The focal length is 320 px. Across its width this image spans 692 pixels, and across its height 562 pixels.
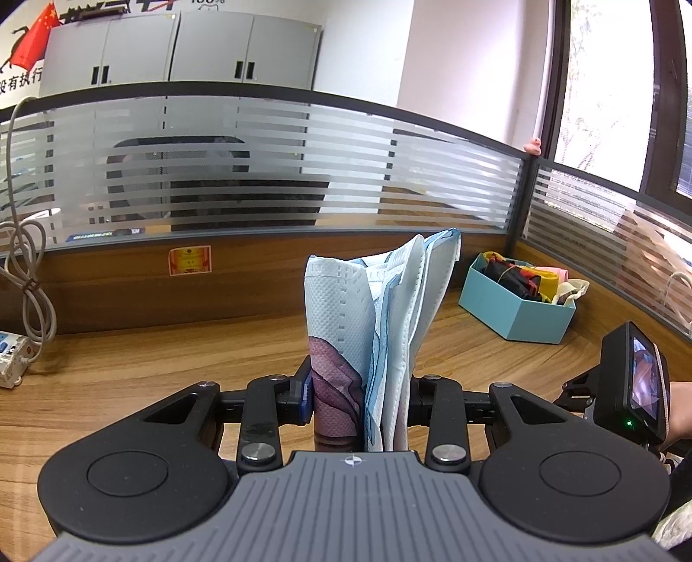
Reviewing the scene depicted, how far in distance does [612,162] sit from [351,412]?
1.826 m

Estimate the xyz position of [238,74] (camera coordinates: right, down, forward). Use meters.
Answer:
(-0.711, -1.304, 1.605)

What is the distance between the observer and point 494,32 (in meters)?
1.143

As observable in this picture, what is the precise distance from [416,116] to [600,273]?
1.723 ft

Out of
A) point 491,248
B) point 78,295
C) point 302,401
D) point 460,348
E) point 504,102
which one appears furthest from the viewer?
point 504,102

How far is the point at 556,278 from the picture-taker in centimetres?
56.0

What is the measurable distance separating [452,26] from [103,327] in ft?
5.354

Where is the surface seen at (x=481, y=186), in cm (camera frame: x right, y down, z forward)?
(27.4, -21.4, 64.1)

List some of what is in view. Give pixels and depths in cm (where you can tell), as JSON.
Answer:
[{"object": "wooden desk", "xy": [152, 372], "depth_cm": 34.3}, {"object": "shopping bag", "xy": [376, 311]}]

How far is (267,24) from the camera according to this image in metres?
1.509

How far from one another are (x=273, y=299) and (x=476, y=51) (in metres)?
1.488

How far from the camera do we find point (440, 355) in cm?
48.7

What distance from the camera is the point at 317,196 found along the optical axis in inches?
18.71

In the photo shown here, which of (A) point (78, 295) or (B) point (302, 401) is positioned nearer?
(B) point (302, 401)

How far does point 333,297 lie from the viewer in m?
0.100

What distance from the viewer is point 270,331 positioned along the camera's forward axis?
47.3 centimetres

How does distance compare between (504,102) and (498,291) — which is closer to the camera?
(498,291)

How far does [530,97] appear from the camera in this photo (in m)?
1.344
